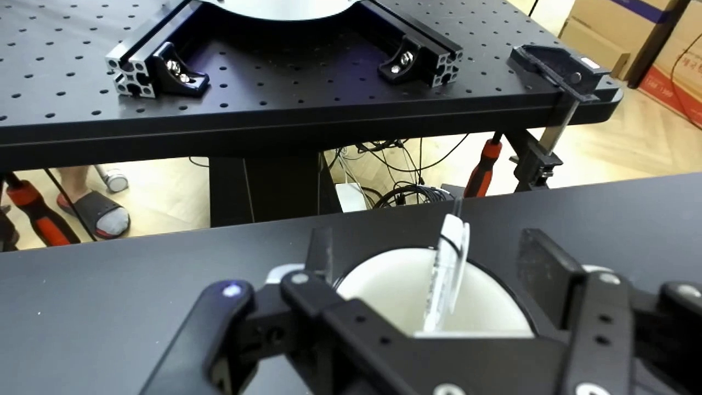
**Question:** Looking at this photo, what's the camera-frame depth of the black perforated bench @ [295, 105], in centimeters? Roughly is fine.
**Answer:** Depth: 32 centimeters.

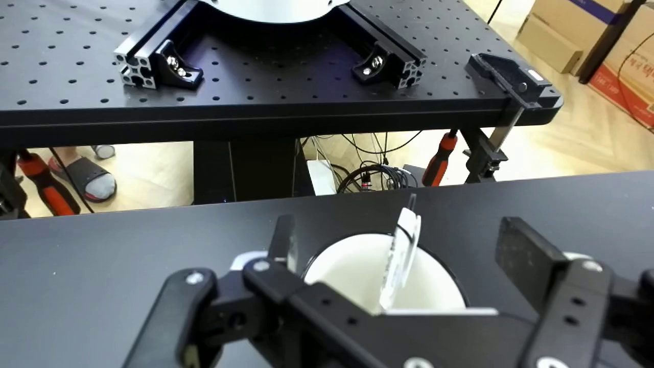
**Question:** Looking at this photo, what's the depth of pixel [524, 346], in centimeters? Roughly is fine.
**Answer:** Depth: 8 centimeters.

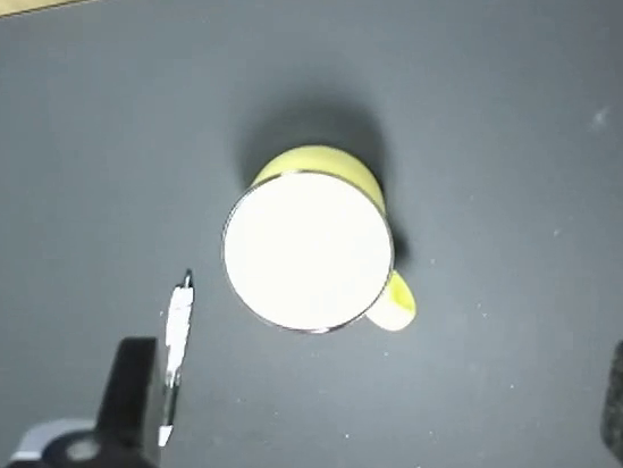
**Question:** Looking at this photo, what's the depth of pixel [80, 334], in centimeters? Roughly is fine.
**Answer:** Depth: 59 centimeters.

